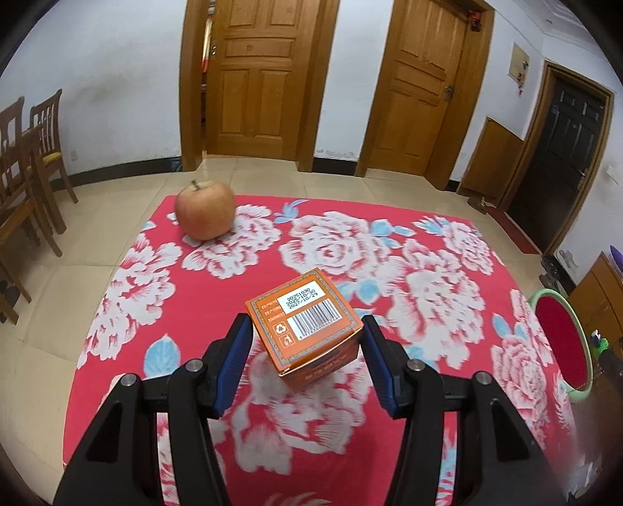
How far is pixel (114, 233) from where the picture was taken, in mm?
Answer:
998 mm
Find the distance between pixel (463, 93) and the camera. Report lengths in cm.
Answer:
140.9 cm
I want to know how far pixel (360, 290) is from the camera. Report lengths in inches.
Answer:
9.2 in
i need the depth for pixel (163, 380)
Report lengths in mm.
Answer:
68 mm
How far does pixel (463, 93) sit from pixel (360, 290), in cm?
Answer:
231.4 cm
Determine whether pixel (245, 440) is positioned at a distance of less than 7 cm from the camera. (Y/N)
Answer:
N
